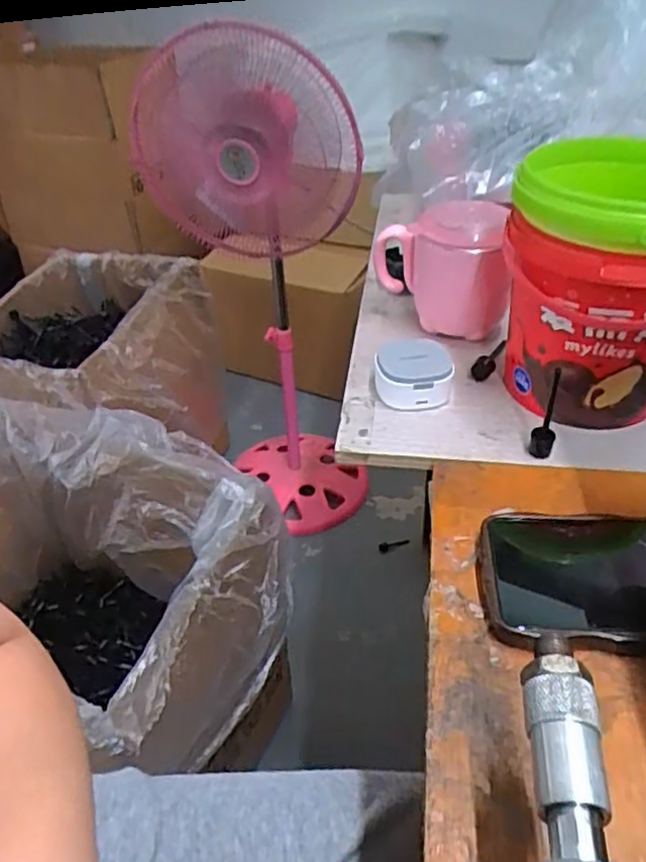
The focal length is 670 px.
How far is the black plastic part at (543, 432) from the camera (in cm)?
41.5
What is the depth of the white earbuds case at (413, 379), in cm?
48.0
